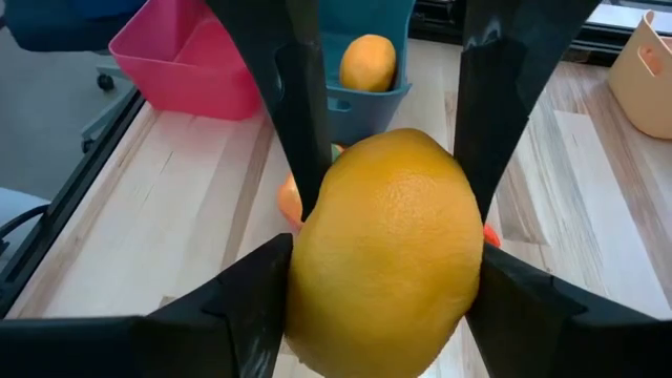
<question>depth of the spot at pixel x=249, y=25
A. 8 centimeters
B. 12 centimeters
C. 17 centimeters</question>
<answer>A. 8 centimeters</answer>
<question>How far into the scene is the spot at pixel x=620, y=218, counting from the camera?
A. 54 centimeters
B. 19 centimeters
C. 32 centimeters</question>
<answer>C. 32 centimeters</answer>
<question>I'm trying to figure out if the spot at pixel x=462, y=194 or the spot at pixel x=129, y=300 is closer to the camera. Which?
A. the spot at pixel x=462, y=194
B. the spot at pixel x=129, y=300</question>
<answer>A. the spot at pixel x=462, y=194</answer>
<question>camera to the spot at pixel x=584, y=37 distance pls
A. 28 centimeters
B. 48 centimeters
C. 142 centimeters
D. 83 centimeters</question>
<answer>B. 48 centimeters</answer>
